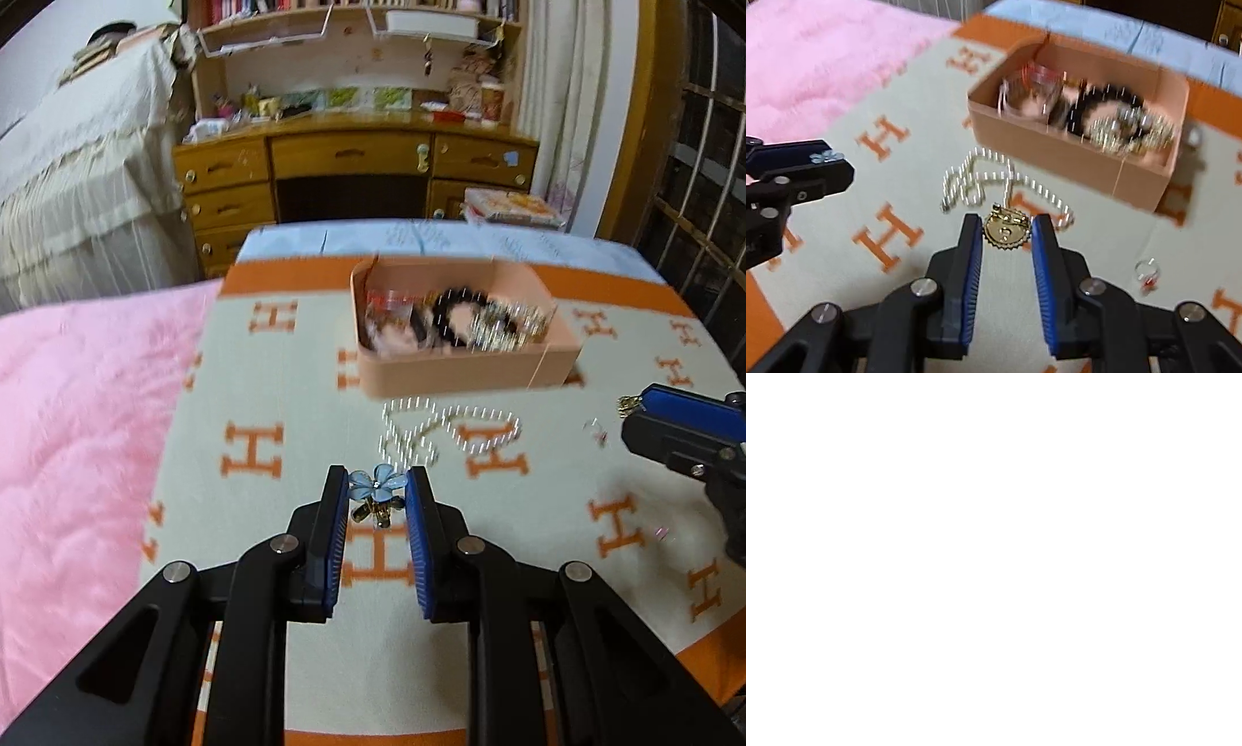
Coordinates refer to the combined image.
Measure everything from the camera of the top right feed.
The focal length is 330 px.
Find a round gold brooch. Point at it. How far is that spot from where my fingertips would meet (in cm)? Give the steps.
Where the fingertips would meet: pixel (1009, 229), depth ≈ 12.9 cm
Round gold brooch: pixel (1005, 229), depth ≈ 12.5 cm
Ahead = object depth − fingertip depth = 12.5 − 12.9 = -0.4 cm
Right of the fingertips ≈ -0.1 cm
Down from the fingertips ≈ -0.1 cm
Straight-line distance = √(ahead² + right² + down²) = √((-0.4)² + (-0.1)² + (-0.1)²) = 0.4 cm
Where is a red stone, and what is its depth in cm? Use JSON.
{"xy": [1146, 273], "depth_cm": 20.0}
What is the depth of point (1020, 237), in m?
0.123
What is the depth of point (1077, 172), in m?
0.250
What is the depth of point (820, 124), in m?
0.545
